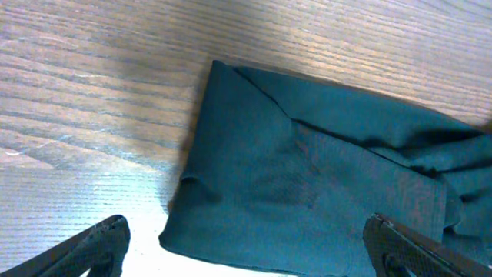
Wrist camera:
Prompt: From the jaws, how far left or right is the dark garment located at (317, 155) in centimetres? Positive means left.
Response: -6.4

Prompt: How far to go forward till I'm level with the dark garment located at (317, 155) in centimetres?
Response: 12.8

